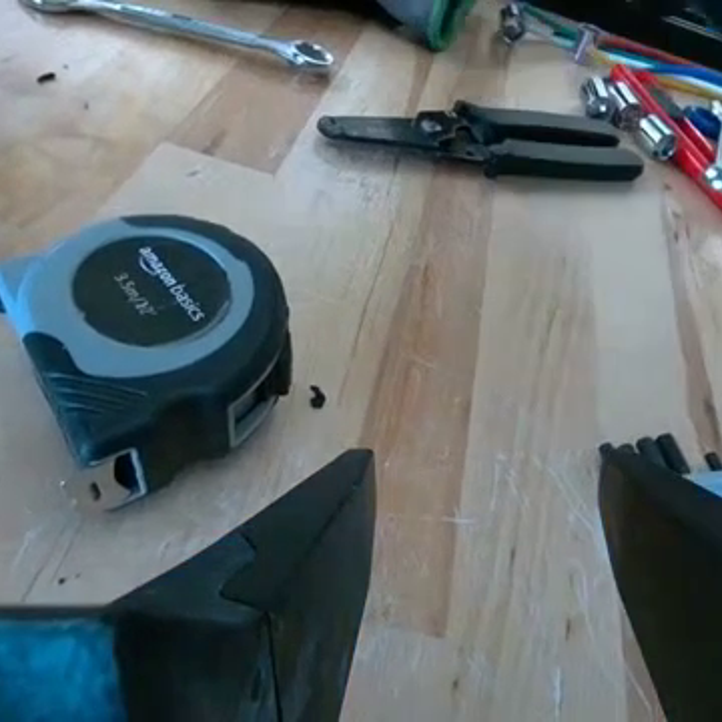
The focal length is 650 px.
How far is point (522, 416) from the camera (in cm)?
19.8
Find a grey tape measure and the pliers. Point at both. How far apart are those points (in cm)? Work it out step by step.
Grey tape measure: pixel (145, 307), depth: about 14.5 cm
Pliers: pixel (520, 141), depth: about 30.2 cm
Difference across the image: about 13.9 cm
Depth difference = 30.2 - 14.5 = 15.7 cm
Total distance = sqrt(difference across the image^2 + depth difference^2) = sqrt(13.9^2 + 15.7^2) = 21.0 cm
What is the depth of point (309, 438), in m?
0.172
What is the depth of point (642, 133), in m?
0.360
